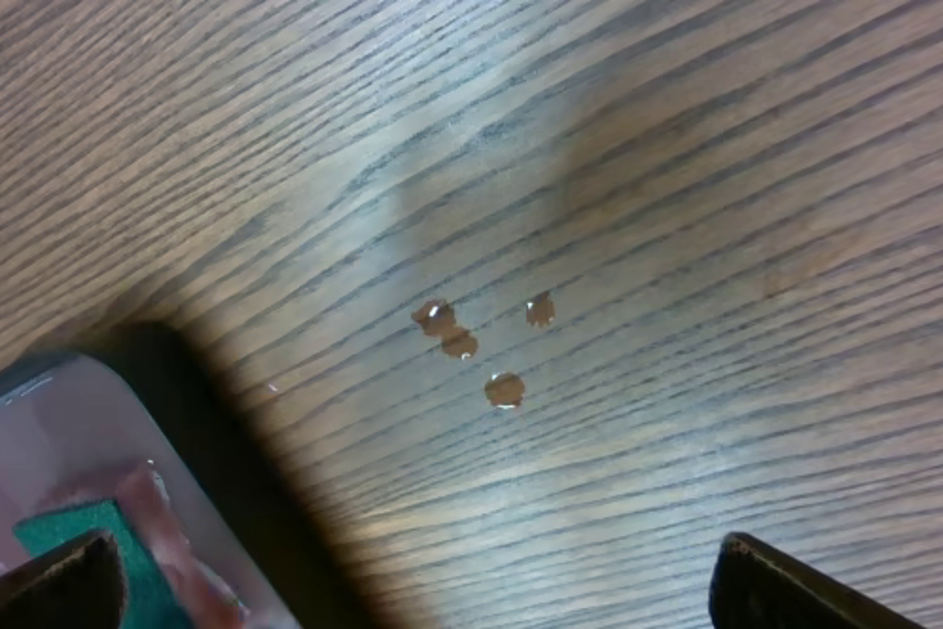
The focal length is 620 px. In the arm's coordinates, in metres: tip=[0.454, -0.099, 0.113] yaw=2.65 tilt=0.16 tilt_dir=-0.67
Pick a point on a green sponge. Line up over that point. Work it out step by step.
Green sponge: pixel (148, 603)
Where the gripper would land: (474, 307)
Offset right in the picture ~ -0.124 m
Offset up in the picture ~ -0.126 m
Picture right, in the arm's axes = (cos(yaw), sin(yaw)) = (cos(2.65), sin(2.65)) = (-0.882, 0.472)
Picture up, in the arm's axes = (-sin(yaw), cos(yaw)) = (-0.472, -0.882)
Move = offset right * picture right + offset up * picture up = -0.124 * (-0.882, 0.472) + (-0.126) * (-0.472, -0.882) = (0.169, 0.053) m
New position = tip + move = (0.454, -0.099) + (0.169, 0.053) = (0.623, -0.046) m
Distance to move = sqrt(0.169**2 + 0.053**2) = 0.177 m
Already lined up (within 0.02 m)? 0.177 >= 0.02, so no
